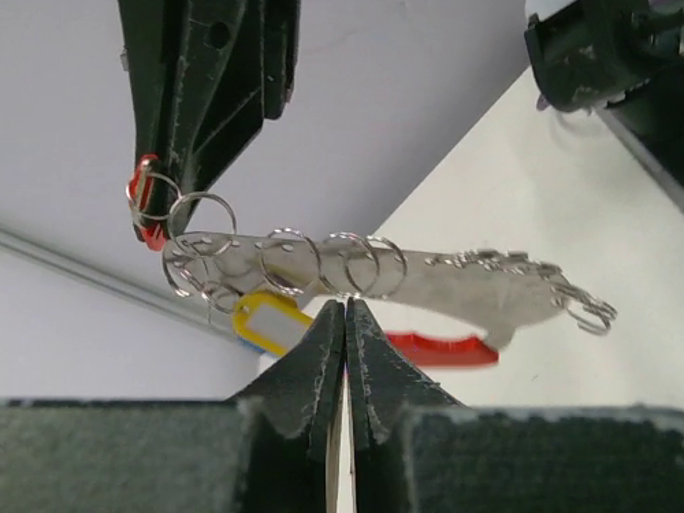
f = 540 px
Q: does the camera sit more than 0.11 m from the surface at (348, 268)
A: yes
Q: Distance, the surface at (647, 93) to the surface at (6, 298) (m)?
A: 0.875 m
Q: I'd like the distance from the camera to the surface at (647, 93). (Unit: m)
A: 0.392 m
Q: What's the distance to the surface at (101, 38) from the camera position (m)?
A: 0.668 m
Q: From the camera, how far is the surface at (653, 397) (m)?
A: 0.363 m
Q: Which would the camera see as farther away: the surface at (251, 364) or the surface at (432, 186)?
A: the surface at (251, 364)
